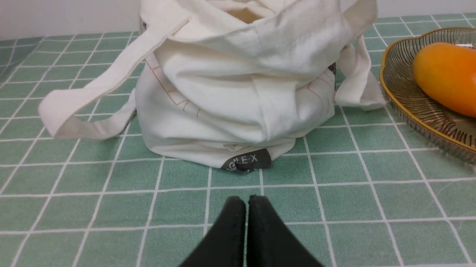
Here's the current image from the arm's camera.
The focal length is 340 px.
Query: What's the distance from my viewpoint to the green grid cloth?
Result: 28.5 centimeters
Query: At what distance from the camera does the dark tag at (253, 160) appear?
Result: 29.6 centimeters
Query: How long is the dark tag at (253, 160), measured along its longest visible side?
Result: 4.5 centimeters
